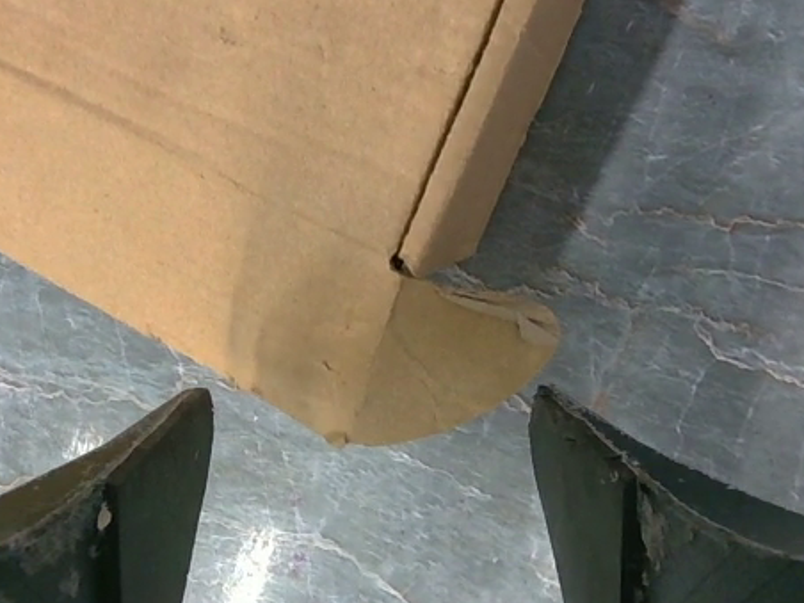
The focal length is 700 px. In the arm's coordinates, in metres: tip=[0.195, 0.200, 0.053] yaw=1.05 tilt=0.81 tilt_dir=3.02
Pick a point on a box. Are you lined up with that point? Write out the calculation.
Box: pixel (233, 114)
Spot straight below the gripper: (368, 406)
Gap right in the picture ~ -0.024 m
Gap up in the picture ~ 0.060 m
Picture right, in the arm's axes = (cos(yaw), sin(yaw)) = (cos(1.05), sin(1.05)) = (0.498, 0.867)
Picture up, in the arm's axes = (-sin(yaw), cos(yaw)) = (-0.867, 0.498)
Move = gap right * picture right + gap up * picture up = -0.024 * (0.498, 0.867) + 0.060 * (-0.867, 0.498) = (-0.064, 0.009) m
Goal = tip + move = (0.195, 0.200) + (-0.064, 0.009) = (0.131, 0.209) m
Length of the move = sqrt((-0.064)**2 + 0.009**2) = 0.065 m
Lined up (within 0.02 m)? 0.065 >= 0.02, so no
